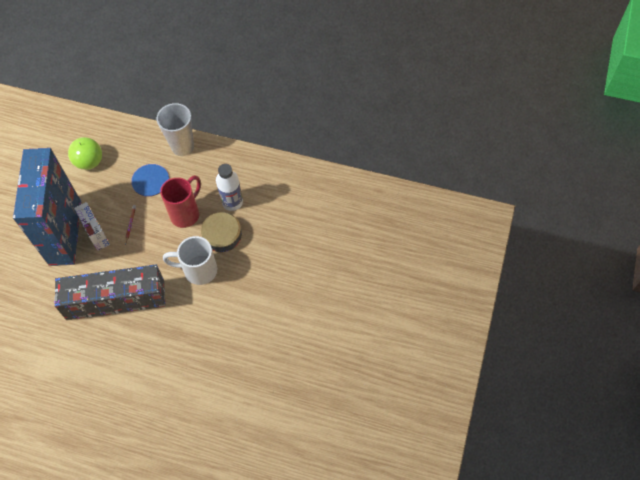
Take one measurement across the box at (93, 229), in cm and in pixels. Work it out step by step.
Physical span ≈ 10.2 cm
Opposite edges: (80, 205), (103, 247)
Apparent span = sqrt((103 - 80)^2 + (247 - 205)^2) = 48 px
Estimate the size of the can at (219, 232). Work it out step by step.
Physical span ≈ 8.6 cm
Opposite edges: (201, 232), (241, 232)
Apparent span = 241 - 201 = 40 px
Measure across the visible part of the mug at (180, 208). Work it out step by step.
Physical span ≈ 10.9 cm
Opposite edges: (180, 178), (180, 227)
Apparent span = 227 - 178 = 49 px
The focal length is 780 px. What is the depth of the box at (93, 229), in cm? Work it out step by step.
Depth = focal length * physical span / apparent span = 780 * 10.2 / 48 = 165.7 cm
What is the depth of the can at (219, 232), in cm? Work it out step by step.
Depth = focal length * physical span / apparent span = 780 * 8.6 / 40 = 167.7 cm
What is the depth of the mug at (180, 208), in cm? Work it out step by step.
Depth = focal length * physical span / apparent span = 780 * 10.9 / 49 = 173.5 cm
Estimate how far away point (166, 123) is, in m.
1.765
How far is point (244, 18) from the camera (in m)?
2.812
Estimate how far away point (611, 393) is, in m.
2.150
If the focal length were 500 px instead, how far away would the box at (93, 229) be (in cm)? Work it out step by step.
Depth = focal length * physical span / apparent span = 500 * 10.2 / 48 = 106.2 cm
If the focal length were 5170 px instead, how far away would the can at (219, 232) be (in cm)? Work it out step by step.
Depth = focal length * physical span / apparent span = 5170 * 8.6 / 40 = 1111.5 cm
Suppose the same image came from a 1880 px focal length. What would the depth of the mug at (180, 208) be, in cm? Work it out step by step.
Depth = focal length * physical span / apparent span = 1880 * 10.9 / 49 = 418.2 cm
